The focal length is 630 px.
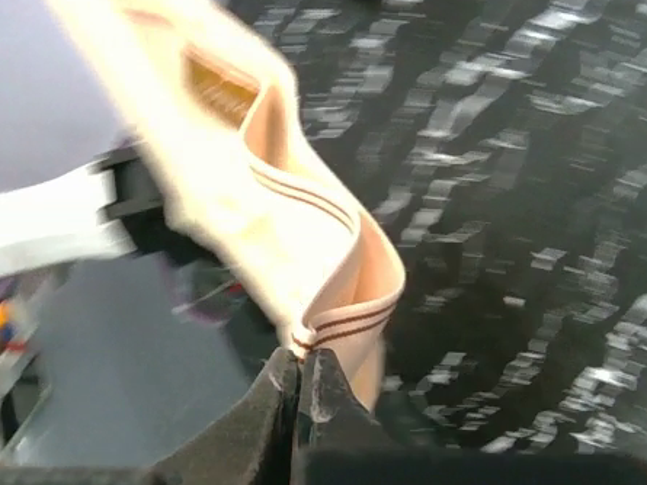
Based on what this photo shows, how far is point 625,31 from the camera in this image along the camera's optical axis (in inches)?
15.35

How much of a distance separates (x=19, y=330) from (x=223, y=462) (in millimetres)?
933

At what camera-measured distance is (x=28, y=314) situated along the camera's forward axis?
2.966ft

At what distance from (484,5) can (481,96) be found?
0.071 meters

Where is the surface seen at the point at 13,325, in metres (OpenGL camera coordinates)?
(-0.448, -0.122, -0.911)

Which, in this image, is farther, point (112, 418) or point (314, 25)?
point (112, 418)

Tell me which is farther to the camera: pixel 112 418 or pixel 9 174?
pixel 9 174

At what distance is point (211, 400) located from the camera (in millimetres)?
586

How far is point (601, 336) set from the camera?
1.178 ft

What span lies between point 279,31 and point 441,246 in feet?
0.994

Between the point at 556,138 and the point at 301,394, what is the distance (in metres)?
0.345

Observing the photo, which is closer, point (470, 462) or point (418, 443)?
point (470, 462)

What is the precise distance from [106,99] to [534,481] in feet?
2.702

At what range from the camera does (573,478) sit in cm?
3.2

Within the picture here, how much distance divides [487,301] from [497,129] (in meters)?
0.119

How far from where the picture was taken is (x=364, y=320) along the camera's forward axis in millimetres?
158

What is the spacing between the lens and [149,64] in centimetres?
22.4

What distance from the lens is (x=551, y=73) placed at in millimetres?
418

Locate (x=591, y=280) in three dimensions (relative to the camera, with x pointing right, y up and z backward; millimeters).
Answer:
(159, -23, -370)

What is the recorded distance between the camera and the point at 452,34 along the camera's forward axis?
0.482m

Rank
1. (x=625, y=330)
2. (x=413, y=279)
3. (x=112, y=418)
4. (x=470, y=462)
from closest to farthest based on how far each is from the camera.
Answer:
(x=470, y=462), (x=625, y=330), (x=413, y=279), (x=112, y=418)

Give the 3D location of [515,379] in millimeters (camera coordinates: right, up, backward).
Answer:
(121, -86, -389)

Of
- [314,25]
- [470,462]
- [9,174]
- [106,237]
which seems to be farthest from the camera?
[9,174]
